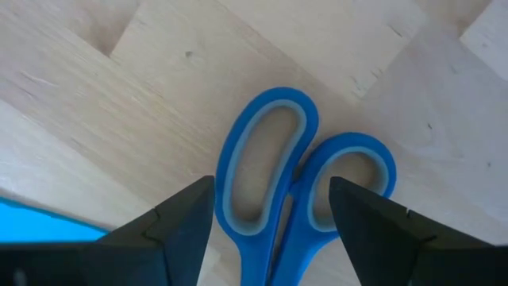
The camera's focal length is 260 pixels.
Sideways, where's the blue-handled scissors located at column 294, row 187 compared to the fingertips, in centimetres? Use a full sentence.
The left-right offset of the blue-handled scissors located at column 294, row 187 with respect to the end effector is 0.8 cm to the right.
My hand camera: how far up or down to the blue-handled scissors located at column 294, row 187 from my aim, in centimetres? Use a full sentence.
For the arm to point straight at the blue-handled scissors located at column 294, row 187, its up/down shift in the gripper's own frame is 0.5 cm down.
